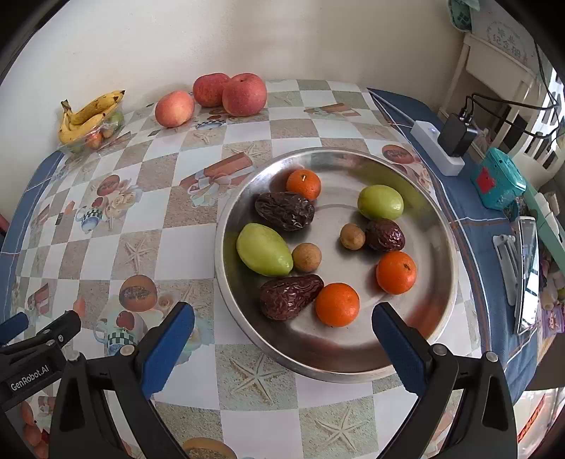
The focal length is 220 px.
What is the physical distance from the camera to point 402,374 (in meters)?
0.067

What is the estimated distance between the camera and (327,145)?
0.258 meters

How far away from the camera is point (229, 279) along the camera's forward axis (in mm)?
159

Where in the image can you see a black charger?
(457, 135)

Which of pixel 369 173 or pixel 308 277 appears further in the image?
pixel 369 173

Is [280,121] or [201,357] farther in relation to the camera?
[280,121]

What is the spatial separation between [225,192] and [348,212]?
135 millimetres

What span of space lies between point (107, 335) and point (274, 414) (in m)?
0.180

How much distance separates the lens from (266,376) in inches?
5.92

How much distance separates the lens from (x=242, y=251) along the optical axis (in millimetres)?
170

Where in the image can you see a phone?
[526, 275]

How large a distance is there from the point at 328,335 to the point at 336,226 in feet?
0.345

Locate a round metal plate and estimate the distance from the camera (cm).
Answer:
[438,282], 16.5 cm

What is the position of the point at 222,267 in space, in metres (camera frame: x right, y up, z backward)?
(-0.044, -0.019, -0.160)

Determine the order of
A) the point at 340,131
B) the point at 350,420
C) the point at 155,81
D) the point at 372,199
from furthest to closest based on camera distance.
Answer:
the point at 155,81 → the point at 340,131 → the point at 372,199 → the point at 350,420

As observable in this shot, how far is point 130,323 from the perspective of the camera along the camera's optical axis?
16.3 centimetres

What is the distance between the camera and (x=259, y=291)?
6.98 inches

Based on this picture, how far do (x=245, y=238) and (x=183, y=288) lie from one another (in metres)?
0.079

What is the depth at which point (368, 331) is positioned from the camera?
16.6cm

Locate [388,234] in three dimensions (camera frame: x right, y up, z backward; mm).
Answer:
(95, 7, -176)

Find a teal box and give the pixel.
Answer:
[498, 182]
